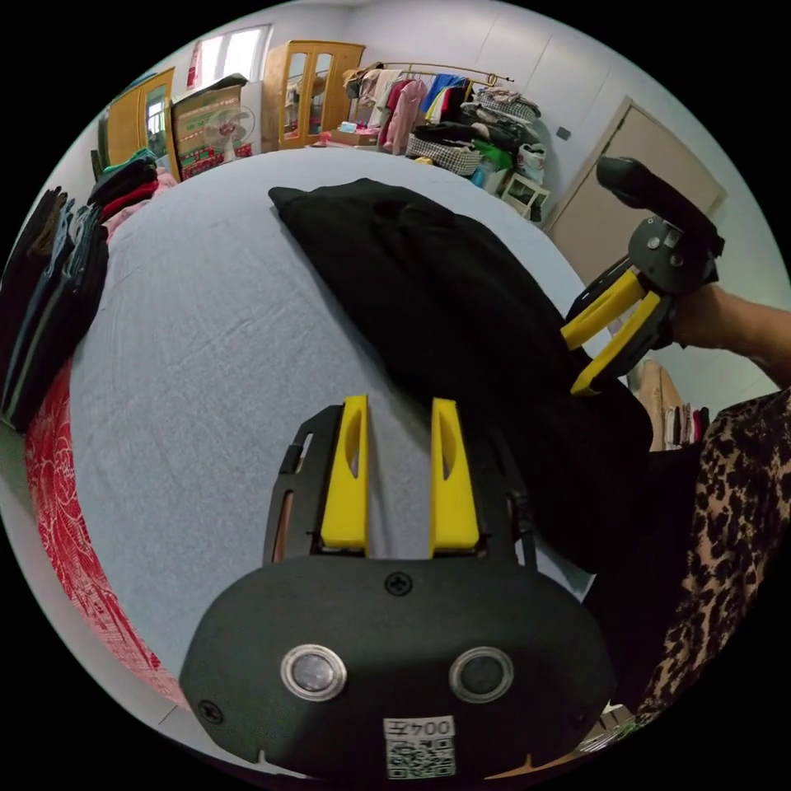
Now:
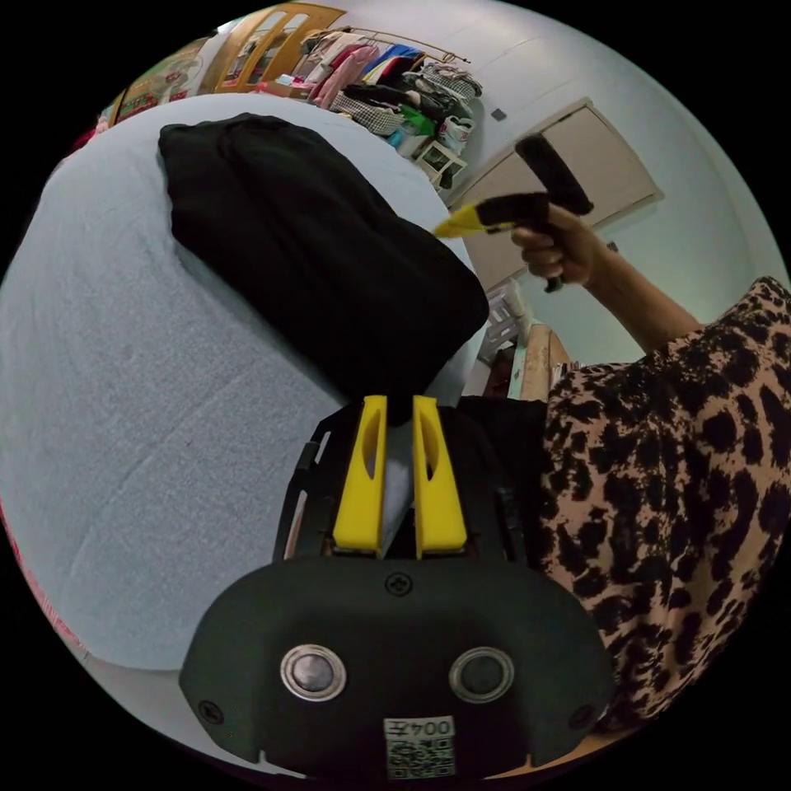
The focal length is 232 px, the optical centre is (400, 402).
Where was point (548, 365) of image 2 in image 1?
[661, 409]
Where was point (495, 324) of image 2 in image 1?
hidden
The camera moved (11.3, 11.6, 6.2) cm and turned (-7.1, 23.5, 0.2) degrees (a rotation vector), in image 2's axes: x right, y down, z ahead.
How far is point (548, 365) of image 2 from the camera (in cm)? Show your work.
Match in image 1: (661, 409)
Lens distortion: too large to triangulate
Depth ~ 108.0 cm
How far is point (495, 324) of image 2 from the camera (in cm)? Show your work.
Match in image 1: hidden, so can't triangulate
Depth ~ 141.0 cm
